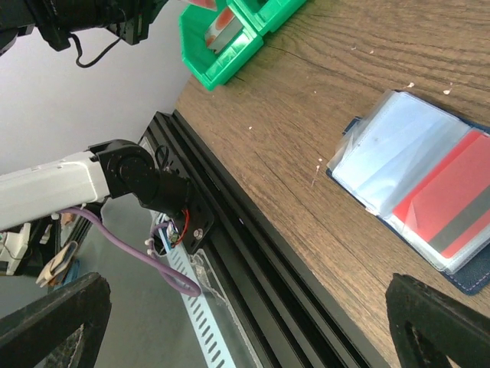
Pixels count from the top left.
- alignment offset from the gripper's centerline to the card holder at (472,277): right 151 mm and down 70 mm
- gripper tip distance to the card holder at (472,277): 187 mm
